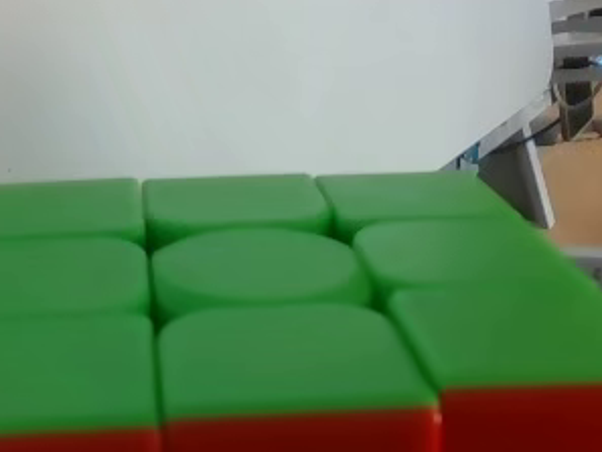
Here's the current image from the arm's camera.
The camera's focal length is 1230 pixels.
(1) Camera-to-pixel [440, 209] range?
Solution: 11 centimetres
(2) What distance separates pixel [37, 213] from pixel [25, 130]?
Solution: 35 centimetres
(3) Is pixel [104, 108] less than 100 centimetres out from the lens? Answer yes or no.
Solution: yes
(4) Distance of pixel [25, 130] from the lens?
Solution: 45 centimetres
(5) Now find how far pixel [361, 219] is from pixel [475, 242].
Solution: 1 centimetre
(6) Is pixel [37, 213] more distant from the camera than 6.6 centimetres? Answer yes or no.
Solution: yes
